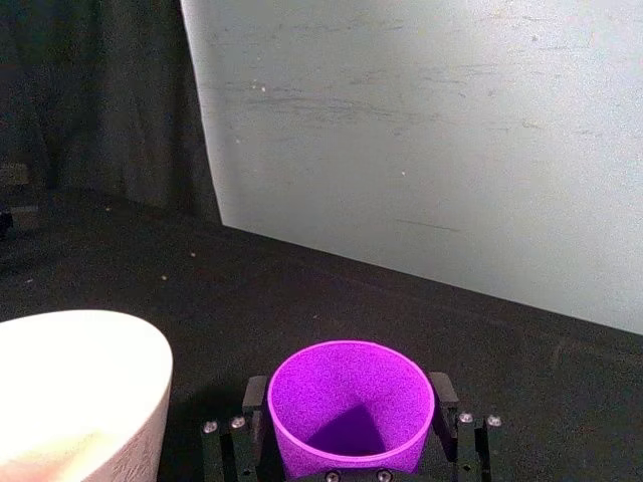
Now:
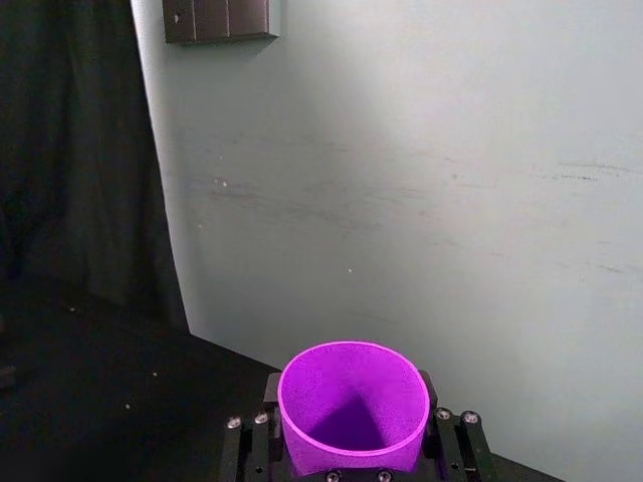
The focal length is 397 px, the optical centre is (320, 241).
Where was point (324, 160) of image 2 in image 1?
[374, 43]
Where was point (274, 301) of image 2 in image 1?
[318, 218]
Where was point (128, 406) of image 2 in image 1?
[164, 277]
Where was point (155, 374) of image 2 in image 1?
[192, 254]
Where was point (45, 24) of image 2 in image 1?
out of view
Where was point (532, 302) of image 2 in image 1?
[629, 189]
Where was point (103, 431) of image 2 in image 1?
[136, 297]
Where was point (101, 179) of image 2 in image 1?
[135, 87]
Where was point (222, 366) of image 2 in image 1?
[265, 248]
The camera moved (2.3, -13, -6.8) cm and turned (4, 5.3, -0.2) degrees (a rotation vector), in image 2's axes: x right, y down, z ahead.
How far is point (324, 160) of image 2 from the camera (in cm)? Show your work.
In image 1: (374, 43)
Lens distortion: small
Without the rotation = (374, 43) rotated by (-4, -5.3, 0.2) degrees = (336, 78)
Disparity in y = 78 - 160 = -82 px
Pixels from centre = 78 - 241 = -163 px
Depth = (focal length · move down - pixels from centre · move ahead) / disparity = (397 · (-13) - (-163) · (-6.8)) / (-82) = (-5161 - 1108.4) / (-82) = -6269.4 / (-82) = 76.5 cm
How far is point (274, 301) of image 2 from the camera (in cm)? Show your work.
In image 1: (318, 218)
Lens distortion: small
Without the rotation = (318, 218) rotated by (-4, -5.3, 0.2) degrees = (281, 246)
Disparity in y = 246 - 301 = -55 px
Pixels from centre = 246 - 241 = 5 px
Depth = (focal length · move down - pixels from centre · move ahead) / disparity = (397 · (-13) - 5 · (-6.8)) / (-55) = (-5161 - (-34)) / (-55) = -5127 / (-55) = 93.2 cm
